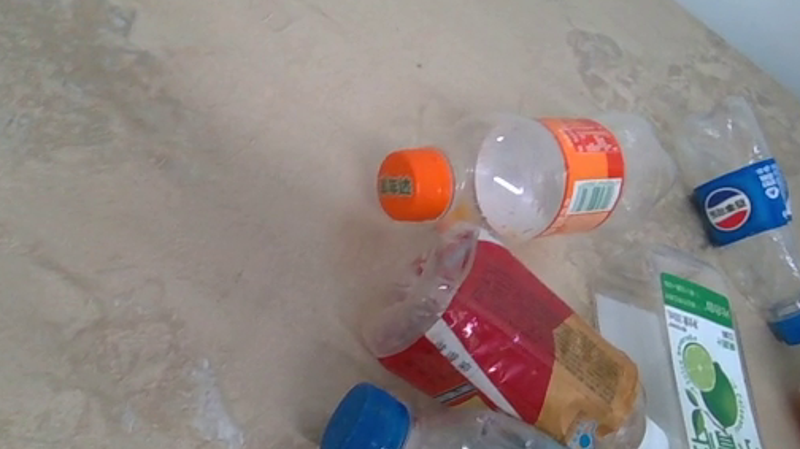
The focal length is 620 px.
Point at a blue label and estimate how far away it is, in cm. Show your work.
Position in the image: (745, 203)
Edge pixels: (733, 171), (753, 233)
Size in the image = √((753 - 733)² + (233 - 171)²) = 65 px
Real size ≈ 4.0 cm
Depth = focal length · real size / size in the image = 620 · 4.0 / 65 = 38.2 cm
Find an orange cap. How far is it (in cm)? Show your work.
Position in the image: (415, 176)
Edge pixels: (378, 184), (453, 184)
Size in the image = 453 - 378 = 75 px
Real size ≈ 3.2 cm
Depth = focal length · real size / size in the image = 620 · 3.2 / 75 = 26.5 cm
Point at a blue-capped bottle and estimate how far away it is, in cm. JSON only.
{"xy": [732, 172], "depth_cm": 37.5}
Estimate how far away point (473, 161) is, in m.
0.26
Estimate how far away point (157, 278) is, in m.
0.23
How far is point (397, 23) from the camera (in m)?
0.35
